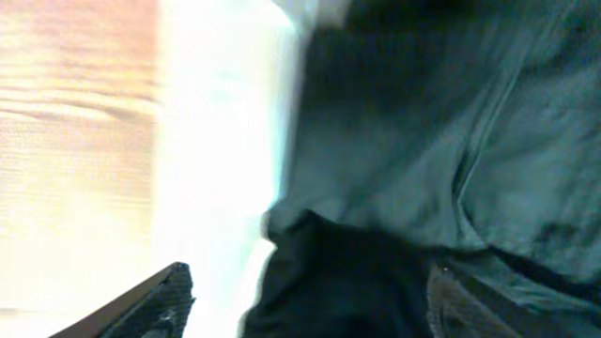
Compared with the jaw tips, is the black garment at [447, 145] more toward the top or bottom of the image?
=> top
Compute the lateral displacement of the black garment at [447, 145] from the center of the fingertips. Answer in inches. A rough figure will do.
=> 4 in right
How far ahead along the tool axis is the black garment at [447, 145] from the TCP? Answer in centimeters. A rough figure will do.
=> 13 cm
